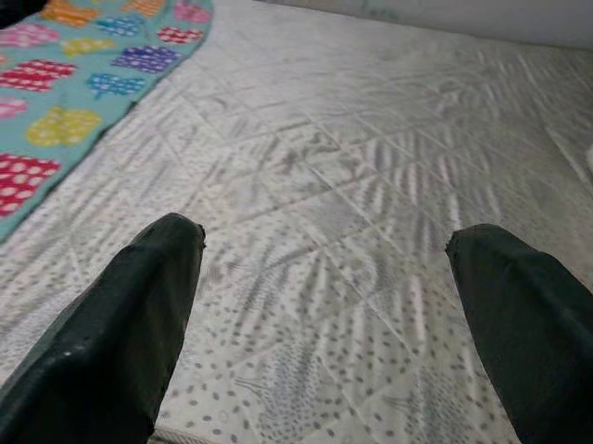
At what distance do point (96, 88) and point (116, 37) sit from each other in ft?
0.893

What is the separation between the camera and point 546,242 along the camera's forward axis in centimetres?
58.1

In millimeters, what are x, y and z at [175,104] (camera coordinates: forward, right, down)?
(772, -247, -236)

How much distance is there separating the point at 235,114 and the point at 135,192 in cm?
28.1

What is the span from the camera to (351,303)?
1.547ft

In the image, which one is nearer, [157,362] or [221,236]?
[157,362]

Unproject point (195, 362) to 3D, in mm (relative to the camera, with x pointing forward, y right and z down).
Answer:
(406, -109, 154)

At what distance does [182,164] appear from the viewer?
2.098ft

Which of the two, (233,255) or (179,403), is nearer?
(179,403)

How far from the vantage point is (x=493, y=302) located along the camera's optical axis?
0.083m

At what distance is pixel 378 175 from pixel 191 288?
59.8 cm

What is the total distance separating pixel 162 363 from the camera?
7.5 cm

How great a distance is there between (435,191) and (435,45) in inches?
27.66

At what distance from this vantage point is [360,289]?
48.7 centimetres

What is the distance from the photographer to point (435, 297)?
487 mm

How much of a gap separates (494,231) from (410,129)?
0.738 metres

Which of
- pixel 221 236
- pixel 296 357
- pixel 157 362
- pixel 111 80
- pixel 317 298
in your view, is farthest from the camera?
pixel 111 80

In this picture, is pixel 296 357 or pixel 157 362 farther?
pixel 296 357

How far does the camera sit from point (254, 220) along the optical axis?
0.557 meters

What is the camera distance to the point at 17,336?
41.2cm

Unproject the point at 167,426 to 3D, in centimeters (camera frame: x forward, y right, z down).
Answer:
(36.2, -12.4, 19.9)

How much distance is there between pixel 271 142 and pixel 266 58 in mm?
381

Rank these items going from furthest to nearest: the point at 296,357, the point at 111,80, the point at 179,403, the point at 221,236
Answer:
the point at 111,80 > the point at 221,236 > the point at 296,357 > the point at 179,403
